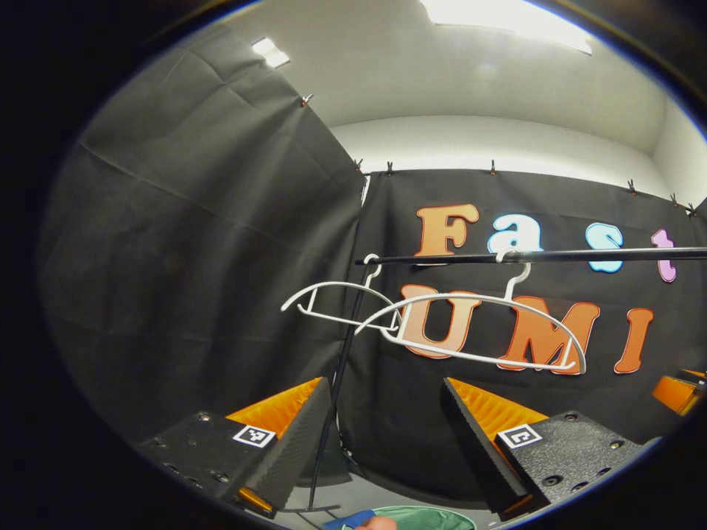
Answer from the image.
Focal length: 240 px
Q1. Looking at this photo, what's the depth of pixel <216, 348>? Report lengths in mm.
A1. 362 millimeters

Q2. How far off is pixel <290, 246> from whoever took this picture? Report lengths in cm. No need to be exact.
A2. 54 centimeters

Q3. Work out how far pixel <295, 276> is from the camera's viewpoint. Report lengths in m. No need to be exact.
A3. 0.55 meters

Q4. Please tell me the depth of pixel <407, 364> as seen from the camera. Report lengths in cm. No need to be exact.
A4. 56 centimeters

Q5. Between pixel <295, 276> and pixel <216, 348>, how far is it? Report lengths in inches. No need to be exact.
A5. 10 inches

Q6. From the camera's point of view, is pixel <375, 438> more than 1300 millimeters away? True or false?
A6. false

